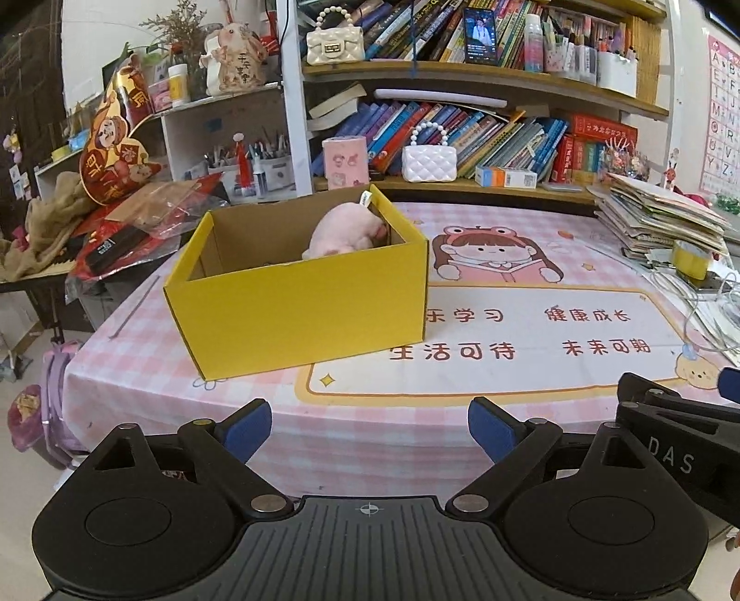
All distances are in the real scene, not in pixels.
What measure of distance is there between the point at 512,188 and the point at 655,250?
376 millimetres

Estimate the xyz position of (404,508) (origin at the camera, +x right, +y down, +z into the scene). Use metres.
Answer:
(0.006, 0.036, 0.059)

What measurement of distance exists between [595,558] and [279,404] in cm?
31.2

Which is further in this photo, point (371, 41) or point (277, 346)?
point (371, 41)

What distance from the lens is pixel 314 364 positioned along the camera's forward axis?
36.2 cm

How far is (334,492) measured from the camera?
38.6 cm

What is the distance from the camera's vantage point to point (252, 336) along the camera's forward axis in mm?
323

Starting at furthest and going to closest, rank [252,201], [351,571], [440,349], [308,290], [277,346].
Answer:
1. [252,201]
2. [440,349]
3. [277,346]
4. [308,290]
5. [351,571]

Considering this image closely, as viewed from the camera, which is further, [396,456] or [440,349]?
[440,349]

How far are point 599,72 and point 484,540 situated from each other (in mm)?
938

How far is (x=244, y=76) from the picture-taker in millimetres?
631

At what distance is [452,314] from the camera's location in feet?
1.390

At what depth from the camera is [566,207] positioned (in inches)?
30.00

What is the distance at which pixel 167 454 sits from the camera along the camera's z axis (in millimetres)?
81

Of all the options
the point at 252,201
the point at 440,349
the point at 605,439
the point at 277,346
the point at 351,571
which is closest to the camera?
the point at 351,571

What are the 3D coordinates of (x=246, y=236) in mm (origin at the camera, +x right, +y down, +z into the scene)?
(-184, -122, 476)

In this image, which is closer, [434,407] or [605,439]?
[605,439]

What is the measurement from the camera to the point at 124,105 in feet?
2.156

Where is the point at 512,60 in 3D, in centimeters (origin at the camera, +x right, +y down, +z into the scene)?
(34.1, -62.7, 60.8)

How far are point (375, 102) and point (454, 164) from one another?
254 mm

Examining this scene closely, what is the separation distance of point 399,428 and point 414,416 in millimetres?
18

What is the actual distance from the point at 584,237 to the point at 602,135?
0.384 m

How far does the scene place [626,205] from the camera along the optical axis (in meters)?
0.583
